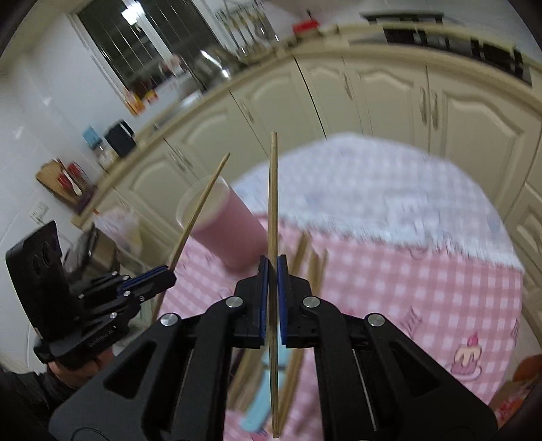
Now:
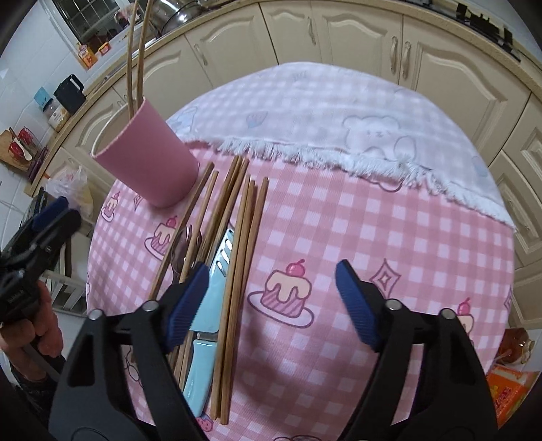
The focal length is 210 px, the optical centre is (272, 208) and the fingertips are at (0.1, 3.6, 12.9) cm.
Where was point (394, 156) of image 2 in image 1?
[423, 227]
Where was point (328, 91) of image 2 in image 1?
[370, 168]
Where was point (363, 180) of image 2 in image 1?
[399, 251]
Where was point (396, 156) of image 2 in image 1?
[424, 227]
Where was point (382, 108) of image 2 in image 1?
[414, 182]
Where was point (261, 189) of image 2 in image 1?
[322, 259]
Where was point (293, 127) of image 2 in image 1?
[344, 204]
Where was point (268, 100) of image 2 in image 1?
[322, 177]
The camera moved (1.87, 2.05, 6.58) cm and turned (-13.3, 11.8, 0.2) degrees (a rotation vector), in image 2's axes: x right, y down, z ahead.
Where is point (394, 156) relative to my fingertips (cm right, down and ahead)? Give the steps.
In image 1: (423, 227)
Lens distortion: too large to triangulate
Depth by eye ≈ 17.3 cm
Right of the camera ≈ 11.7 cm
Down from the camera ≈ -5.0 cm
From the fingertips = (right, down, depth) - fingertips = (11.7, -5.0, 17.3) - (0.1, 3.6, 12.9) = (11.6, -8.6, 4.4) cm
If I closed now, would that point be between the fingertips? no
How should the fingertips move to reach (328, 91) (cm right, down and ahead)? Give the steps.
In image 1: (370, 168)
Lens distortion: too large to triangulate
Depth by eye ≈ 23.9 cm
Right of the camera ≈ 7.3 cm
Down from the camera ≈ -15.4 cm
From the fingertips = (right, down, depth) - fingertips = (7.3, -15.4, 23.9) - (0.1, 3.6, 12.9) = (7.2, -19.0, 11.0) cm
If I closed now, would that point be between the fingertips? no
